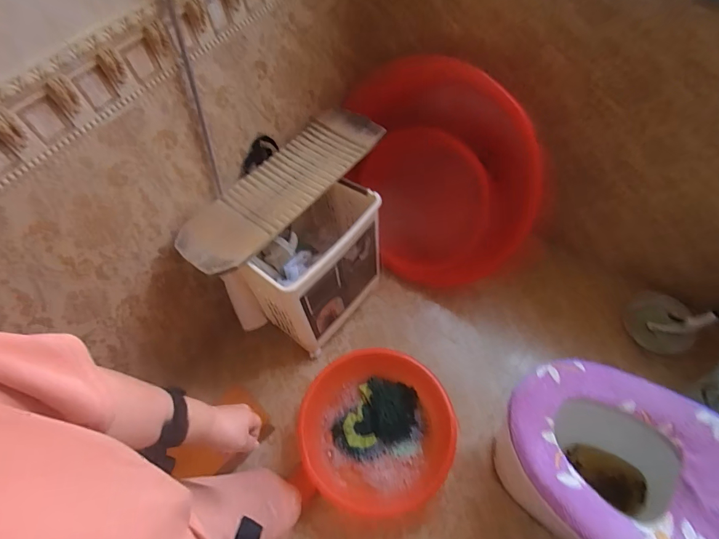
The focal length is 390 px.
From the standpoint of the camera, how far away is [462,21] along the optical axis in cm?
116.3

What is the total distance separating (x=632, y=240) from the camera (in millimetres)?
1286

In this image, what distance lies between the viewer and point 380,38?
48.61 inches

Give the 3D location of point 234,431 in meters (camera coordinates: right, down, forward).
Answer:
(-0.163, 0.212, 0.514)

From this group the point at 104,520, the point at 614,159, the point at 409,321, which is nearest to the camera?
the point at 104,520

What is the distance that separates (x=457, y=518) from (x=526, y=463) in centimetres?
43.2

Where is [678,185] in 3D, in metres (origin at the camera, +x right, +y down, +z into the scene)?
(0.893, -0.236, 1.104)

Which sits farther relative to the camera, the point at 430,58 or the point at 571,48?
the point at 430,58

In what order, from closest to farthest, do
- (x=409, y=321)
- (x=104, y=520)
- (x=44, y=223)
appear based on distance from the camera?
(x=104, y=520), (x=44, y=223), (x=409, y=321)

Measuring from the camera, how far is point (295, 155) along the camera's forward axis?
1.142 m

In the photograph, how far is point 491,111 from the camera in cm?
132.1

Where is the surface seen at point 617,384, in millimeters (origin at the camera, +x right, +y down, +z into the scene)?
(556, 248, 847)

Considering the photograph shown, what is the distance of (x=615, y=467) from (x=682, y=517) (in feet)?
0.643

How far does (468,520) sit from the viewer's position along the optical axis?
3.518 ft

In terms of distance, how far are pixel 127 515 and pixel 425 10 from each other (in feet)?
4.506

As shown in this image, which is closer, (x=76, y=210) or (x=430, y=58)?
(x=76, y=210)

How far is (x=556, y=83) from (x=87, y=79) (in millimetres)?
1152

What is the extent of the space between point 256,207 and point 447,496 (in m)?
0.950

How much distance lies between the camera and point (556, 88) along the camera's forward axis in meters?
1.141

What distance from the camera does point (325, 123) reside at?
1201 mm

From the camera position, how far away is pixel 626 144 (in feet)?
3.656

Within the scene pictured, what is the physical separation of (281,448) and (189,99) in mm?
995

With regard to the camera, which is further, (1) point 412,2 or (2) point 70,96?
(1) point 412,2
